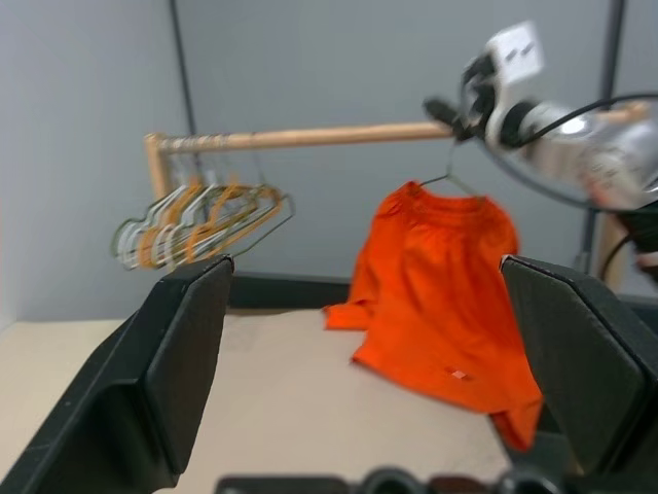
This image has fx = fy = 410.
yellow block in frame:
no
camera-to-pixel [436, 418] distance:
454 mm
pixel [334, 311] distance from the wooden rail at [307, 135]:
297 mm
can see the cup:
no
